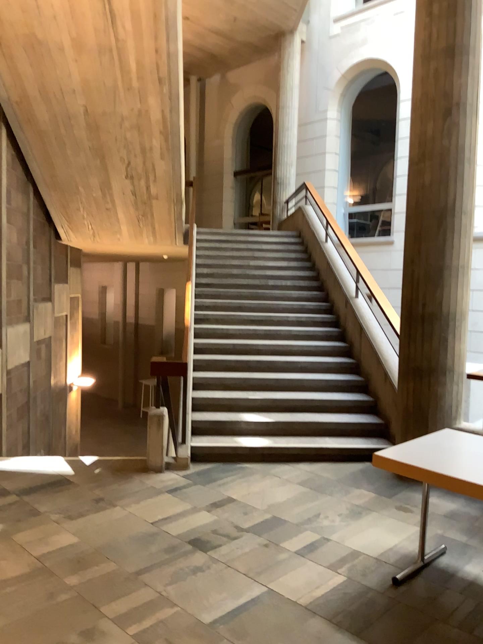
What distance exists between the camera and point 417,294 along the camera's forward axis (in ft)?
14.6

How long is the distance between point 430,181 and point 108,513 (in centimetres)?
354

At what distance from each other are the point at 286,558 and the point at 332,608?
497 millimetres

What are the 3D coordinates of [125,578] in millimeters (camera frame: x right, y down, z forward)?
(-614, 1412, 2857)

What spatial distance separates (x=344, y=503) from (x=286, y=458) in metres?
1.03

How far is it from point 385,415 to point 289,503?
1405 millimetres

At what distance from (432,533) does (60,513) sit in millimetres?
2489

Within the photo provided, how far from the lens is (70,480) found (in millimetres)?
4258

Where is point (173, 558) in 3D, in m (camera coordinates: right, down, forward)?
(-0.39, 1.40, 3.08)

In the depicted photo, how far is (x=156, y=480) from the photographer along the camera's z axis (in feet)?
14.2

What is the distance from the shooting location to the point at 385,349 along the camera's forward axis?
4.67m

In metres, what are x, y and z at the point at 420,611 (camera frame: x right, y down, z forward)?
(0.89, 1.48, 2.66)

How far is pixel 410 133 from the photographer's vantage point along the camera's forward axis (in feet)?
14.9

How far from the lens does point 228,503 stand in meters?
3.89

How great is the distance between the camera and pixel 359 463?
482cm

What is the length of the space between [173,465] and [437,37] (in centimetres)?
418

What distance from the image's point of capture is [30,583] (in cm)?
278

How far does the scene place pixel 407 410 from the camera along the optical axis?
459 centimetres
